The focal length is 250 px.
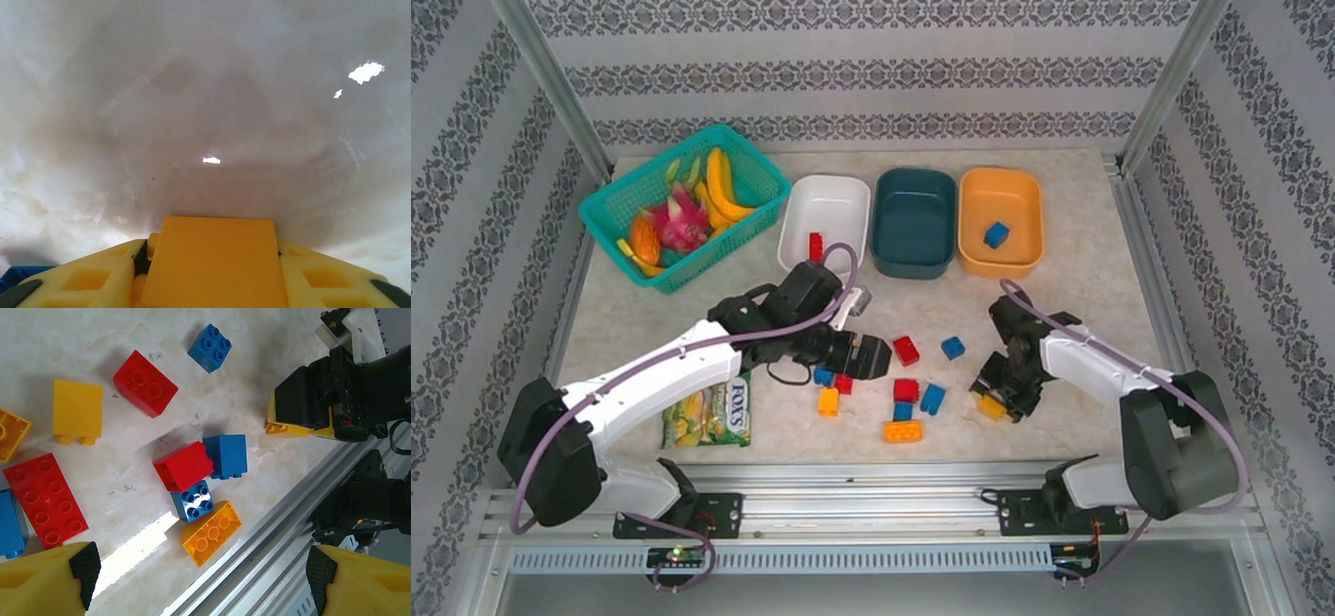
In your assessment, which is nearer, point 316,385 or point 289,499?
point 316,385

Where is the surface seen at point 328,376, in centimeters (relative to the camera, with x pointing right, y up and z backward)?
(11.1, 7.7, -22.0)

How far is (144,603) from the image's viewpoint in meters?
0.23

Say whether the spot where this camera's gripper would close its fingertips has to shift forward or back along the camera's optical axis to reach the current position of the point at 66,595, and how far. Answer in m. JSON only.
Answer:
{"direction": "back", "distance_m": 0.021}

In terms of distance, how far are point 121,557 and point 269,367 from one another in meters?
0.27

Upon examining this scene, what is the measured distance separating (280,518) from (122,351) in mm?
271

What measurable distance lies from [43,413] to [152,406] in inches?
3.26

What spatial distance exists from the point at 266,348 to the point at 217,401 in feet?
0.34

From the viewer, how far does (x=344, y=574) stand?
71 mm

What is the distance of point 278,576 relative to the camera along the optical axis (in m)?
0.32

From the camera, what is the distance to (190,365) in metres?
0.26

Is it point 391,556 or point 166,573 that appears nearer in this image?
point 166,573

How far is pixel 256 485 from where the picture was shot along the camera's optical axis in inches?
11.93

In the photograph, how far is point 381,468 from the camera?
0.44m

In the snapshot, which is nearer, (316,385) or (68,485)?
(68,485)

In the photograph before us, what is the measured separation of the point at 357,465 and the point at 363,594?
0.41 metres

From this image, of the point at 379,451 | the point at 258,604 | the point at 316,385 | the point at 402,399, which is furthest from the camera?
the point at 379,451

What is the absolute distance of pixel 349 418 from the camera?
0.22 meters

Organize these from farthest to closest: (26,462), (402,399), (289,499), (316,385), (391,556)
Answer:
1. (391,556)
2. (289,499)
3. (316,385)
4. (402,399)
5. (26,462)

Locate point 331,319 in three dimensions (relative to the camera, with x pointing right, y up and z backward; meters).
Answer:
(0.130, 0.145, -0.249)

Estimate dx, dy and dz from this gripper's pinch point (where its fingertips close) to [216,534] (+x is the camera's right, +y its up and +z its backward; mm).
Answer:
(14, -35, -154)

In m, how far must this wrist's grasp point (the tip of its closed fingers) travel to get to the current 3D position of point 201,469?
0.14

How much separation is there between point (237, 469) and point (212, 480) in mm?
35

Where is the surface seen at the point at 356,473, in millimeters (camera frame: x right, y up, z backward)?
(246, -15, -398)

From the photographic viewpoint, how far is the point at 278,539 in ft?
1.07

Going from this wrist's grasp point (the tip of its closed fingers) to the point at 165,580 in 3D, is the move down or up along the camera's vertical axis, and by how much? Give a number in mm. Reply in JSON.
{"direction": "down", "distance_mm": 78}

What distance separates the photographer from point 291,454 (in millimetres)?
334
